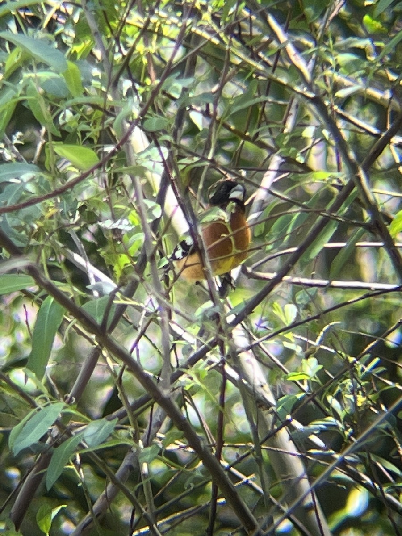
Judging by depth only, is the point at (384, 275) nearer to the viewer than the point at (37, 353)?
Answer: nope
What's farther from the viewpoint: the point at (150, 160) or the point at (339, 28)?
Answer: the point at (339, 28)
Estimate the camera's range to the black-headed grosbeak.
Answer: roughly 38.6 inches
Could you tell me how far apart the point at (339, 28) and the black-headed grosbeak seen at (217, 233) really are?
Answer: roughly 11.7 inches
